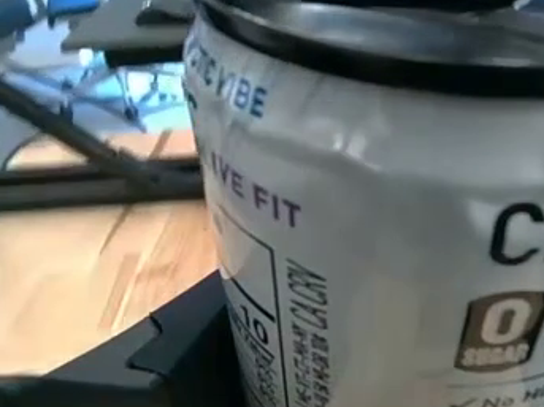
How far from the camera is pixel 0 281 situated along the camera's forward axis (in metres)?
0.541

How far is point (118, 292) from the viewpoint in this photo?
506 millimetres

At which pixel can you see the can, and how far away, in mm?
[463,170], 42 mm

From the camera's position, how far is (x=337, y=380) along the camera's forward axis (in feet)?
0.200

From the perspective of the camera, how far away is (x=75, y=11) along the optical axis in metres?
2.716

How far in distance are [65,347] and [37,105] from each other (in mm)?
252

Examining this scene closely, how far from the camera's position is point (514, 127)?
40 mm

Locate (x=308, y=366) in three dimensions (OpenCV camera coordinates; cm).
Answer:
(0.5, 2.0, 6.3)

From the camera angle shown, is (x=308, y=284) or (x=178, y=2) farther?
(x=178, y=2)

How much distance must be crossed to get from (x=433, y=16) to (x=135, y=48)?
95.2 cm

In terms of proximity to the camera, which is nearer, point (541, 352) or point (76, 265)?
point (541, 352)

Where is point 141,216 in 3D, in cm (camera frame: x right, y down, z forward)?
(-13.9, 1.3, 60.0)

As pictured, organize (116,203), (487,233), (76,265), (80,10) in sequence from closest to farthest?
(487,233) < (76,265) < (116,203) < (80,10)

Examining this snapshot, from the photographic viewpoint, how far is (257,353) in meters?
0.070

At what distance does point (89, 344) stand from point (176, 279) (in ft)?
0.296

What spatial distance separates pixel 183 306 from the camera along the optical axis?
3.18 inches

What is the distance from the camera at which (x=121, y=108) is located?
293.2cm

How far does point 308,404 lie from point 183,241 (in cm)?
49.7
